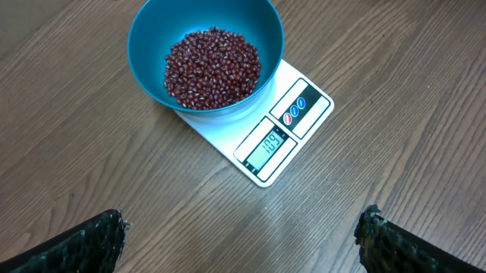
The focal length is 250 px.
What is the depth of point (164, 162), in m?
0.331
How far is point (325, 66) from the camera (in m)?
0.360
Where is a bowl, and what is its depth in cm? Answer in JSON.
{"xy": [168, 19], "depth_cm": 30.2}
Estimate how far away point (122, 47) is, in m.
0.379
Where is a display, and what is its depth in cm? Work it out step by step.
Pixel: (272, 141)
Opposite edges: (252, 165), (278, 134)
Size in pixels = √((278 - 252)² + (165 - 134)²) = 40 px
Real size ≈ 5.3 cm
Depth = focal length · real size / size in pixels = 250 · 5.3 / 40 = 33.1 cm
